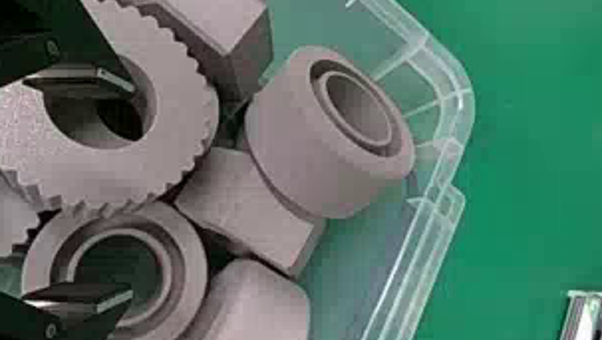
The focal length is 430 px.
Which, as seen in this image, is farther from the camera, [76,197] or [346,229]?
[346,229]

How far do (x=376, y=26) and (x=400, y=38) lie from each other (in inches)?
0.64

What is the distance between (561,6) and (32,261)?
2.108ft

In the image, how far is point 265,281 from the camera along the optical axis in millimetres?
248

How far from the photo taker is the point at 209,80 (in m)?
0.296

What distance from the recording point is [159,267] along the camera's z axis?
28.3 cm

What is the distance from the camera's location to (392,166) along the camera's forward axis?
242 mm

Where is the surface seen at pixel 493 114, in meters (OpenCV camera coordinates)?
(0.216, -0.062, 0.476)

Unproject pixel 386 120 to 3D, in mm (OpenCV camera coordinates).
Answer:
(54, -31, 271)

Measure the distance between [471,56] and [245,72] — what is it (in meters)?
0.304

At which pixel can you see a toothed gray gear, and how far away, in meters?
(181, 128), 0.237 meters

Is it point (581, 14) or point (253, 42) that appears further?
point (581, 14)

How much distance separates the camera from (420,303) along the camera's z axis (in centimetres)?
23.1

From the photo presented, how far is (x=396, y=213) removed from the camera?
0.254 meters

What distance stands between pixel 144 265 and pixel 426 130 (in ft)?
0.704

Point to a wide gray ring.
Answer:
(291, 148)

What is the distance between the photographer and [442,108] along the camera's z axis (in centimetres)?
27.5

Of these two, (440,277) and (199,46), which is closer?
(199,46)

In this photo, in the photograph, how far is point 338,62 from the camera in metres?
0.274
